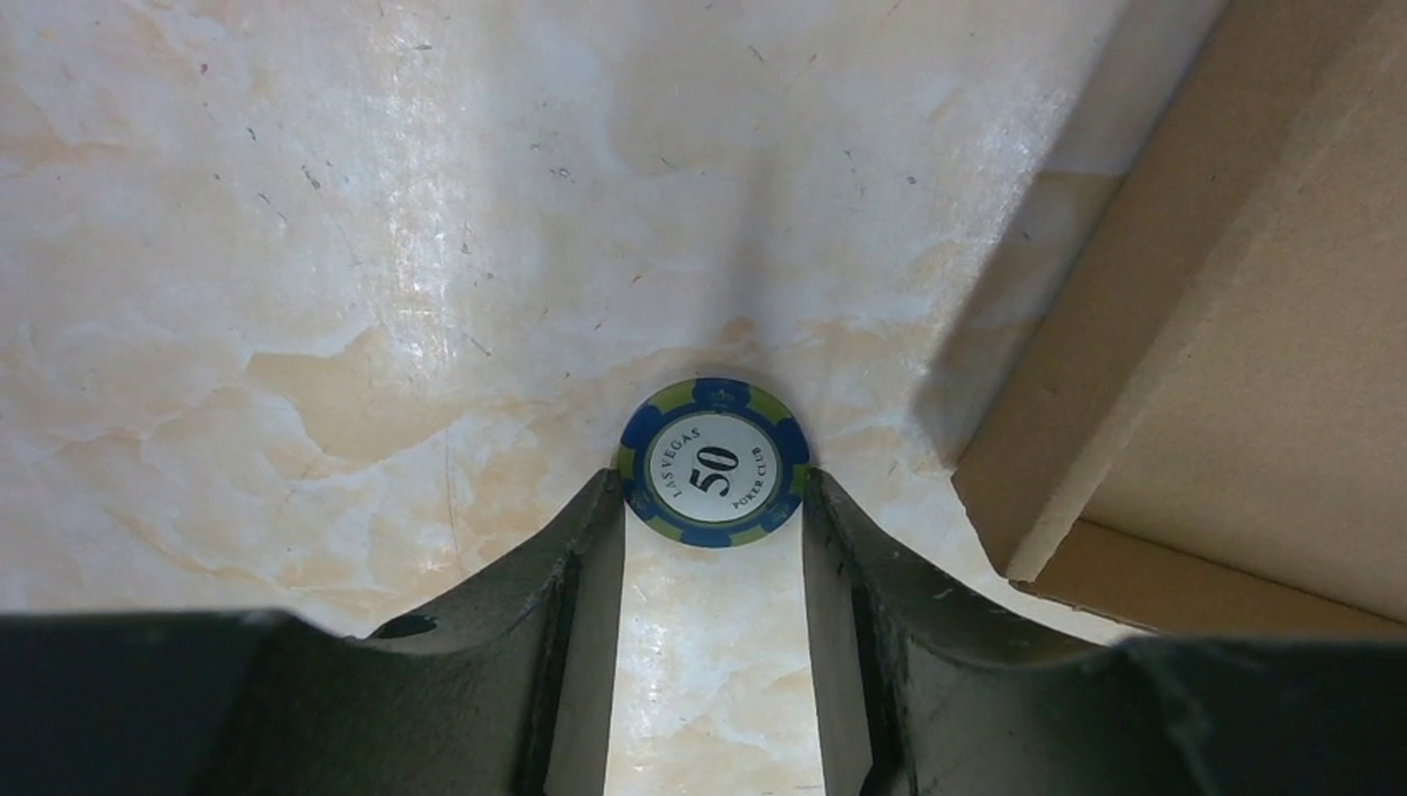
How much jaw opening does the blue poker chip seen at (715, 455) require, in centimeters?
3.9
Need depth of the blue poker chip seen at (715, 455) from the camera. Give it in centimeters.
14.3
